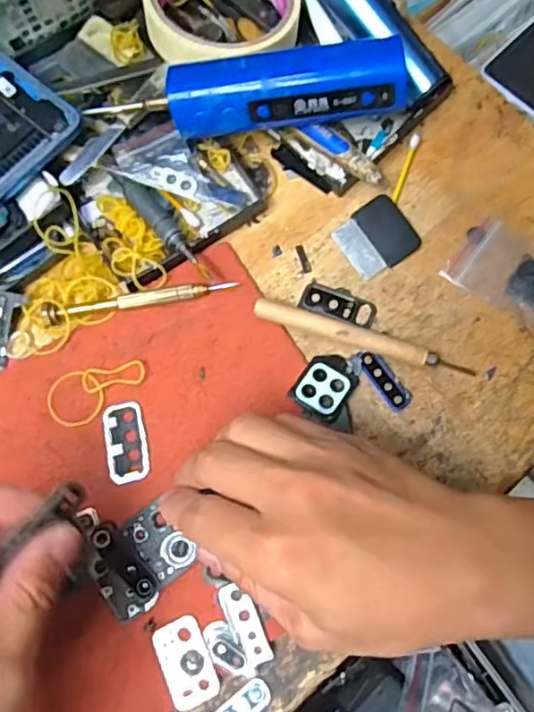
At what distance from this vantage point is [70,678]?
0.310 m

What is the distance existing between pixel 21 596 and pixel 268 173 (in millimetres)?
258

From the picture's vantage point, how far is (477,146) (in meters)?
0.355

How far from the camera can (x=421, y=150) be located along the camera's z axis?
358mm

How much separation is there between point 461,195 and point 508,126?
0.056 meters

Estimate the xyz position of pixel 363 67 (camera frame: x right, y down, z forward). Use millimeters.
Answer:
(52, -154, 317)

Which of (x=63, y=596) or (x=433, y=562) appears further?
(x=63, y=596)

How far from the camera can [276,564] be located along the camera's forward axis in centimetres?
22.8

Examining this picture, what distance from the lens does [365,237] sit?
1.138 feet

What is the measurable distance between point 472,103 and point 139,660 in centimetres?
36.8

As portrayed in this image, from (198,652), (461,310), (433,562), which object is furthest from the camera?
(461,310)

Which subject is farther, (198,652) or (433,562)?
(198,652)

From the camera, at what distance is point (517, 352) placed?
12.69 inches

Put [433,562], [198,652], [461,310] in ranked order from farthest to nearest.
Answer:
[461,310] > [198,652] > [433,562]

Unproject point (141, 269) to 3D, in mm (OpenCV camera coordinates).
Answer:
(-68, -48, 346)

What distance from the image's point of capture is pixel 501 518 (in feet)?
0.791

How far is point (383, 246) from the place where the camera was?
346 mm

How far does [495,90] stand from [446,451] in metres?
0.231

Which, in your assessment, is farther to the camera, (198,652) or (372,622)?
(198,652)

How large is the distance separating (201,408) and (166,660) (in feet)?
0.417

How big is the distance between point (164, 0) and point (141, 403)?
247 millimetres

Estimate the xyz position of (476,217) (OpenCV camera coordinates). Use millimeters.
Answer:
(125, -82, 344)

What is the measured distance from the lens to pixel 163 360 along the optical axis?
1.128ft
